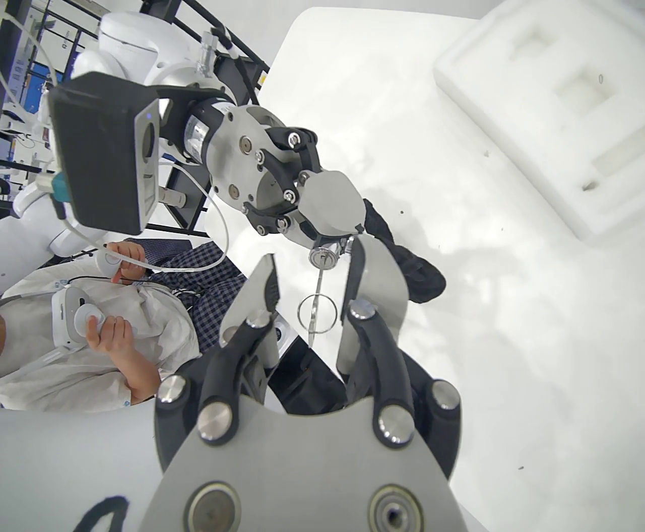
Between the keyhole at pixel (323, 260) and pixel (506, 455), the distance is 0.381m.
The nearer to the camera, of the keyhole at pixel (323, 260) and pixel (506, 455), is the keyhole at pixel (323, 260).
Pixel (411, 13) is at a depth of 0.387m.
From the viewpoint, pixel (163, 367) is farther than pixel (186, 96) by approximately 0.545m.
